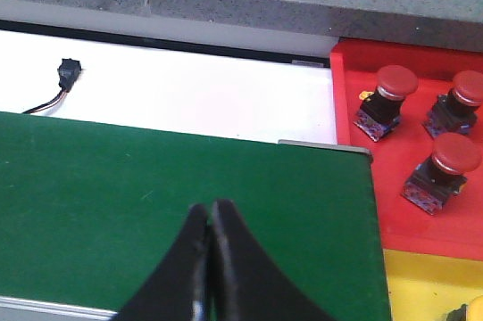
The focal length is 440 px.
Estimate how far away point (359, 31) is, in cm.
47.1
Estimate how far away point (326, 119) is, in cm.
48.0
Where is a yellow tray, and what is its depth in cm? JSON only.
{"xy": [428, 285], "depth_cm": 36.7}
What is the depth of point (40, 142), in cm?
36.0
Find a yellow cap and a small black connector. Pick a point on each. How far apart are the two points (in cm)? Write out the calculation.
Yellow cap: at (480, 315), depth ≈ 24.1 cm
Small black connector: at (70, 69), depth ≈ 49.3 cm
Offset across the image ≈ 34.3 cm
Depth offset = 49.3 − 24.1 = 25.2 cm
Total distance = √(offset across the image² + depth offset²) = √(34.3² + 25.2²) = 42.6 cm
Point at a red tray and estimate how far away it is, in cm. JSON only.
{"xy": [461, 232], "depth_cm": 39.6}
